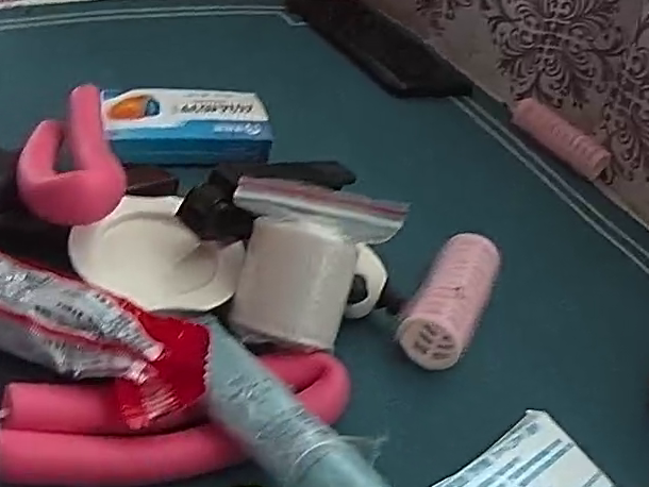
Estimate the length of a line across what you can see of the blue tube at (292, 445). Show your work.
True size ≈ 2.2 cm
Edge pixels: (266, 475), (317, 418)
Apparent size = √((317 - 266)² + (475 - 418)²) = 76 px
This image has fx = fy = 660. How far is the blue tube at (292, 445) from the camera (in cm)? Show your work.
Distance from the camera = focal length · true size / apparent size = 660 · 2.2 / 76 = 19.1 cm
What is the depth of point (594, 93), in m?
0.411
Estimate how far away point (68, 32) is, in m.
0.398
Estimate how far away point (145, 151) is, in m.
0.300
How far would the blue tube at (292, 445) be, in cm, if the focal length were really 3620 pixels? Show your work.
Distance from the camera = focal length · true size / apparent size = 3620 · 2.2 / 76 = 104.8 cm
